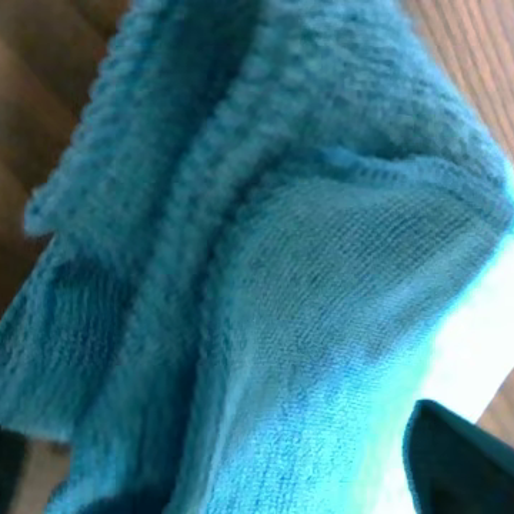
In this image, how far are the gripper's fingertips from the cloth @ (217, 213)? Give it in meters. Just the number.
0.044
